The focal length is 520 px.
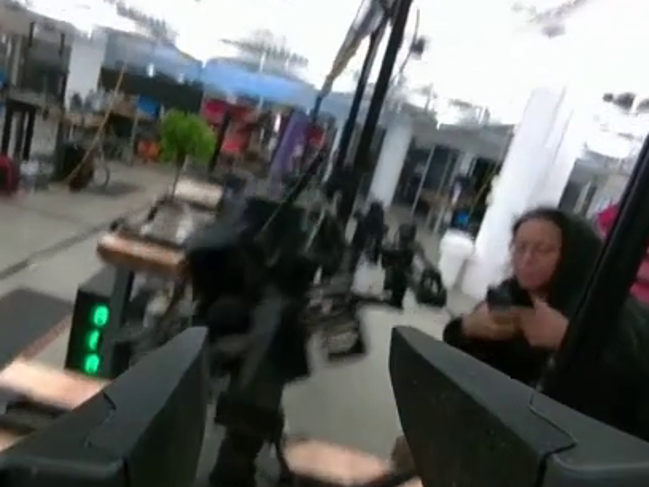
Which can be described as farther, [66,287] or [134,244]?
[66,287]

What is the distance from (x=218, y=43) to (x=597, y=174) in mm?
3927

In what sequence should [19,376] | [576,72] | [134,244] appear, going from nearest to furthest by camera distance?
[19,376]
[134,244]
[576,72]

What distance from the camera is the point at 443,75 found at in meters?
5.23

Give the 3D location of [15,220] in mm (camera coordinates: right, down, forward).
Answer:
(-2736, -210, 4246)

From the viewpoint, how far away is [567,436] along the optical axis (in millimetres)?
66

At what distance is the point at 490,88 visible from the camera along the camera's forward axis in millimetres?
5213

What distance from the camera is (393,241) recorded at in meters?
1.98

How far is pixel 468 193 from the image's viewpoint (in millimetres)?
5351

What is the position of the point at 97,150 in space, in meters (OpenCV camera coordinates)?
(-2.488, -1.026, 5.411)

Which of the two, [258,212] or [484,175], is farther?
[484,175]

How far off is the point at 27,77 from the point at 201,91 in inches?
72.78

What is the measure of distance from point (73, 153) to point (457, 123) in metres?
4.01

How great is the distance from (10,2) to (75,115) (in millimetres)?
1294

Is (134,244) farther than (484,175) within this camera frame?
No

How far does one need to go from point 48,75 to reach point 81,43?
1.613 feet

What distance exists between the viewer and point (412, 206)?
5402 mm

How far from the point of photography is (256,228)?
0.42 m

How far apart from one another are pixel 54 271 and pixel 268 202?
353.5cm

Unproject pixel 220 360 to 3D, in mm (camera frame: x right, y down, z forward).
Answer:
(-79, 87, 377)

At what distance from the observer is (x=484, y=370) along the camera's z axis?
88 mm

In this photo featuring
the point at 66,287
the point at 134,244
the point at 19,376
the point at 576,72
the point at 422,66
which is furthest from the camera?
the point at 422,66

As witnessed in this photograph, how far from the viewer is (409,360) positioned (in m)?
0.10
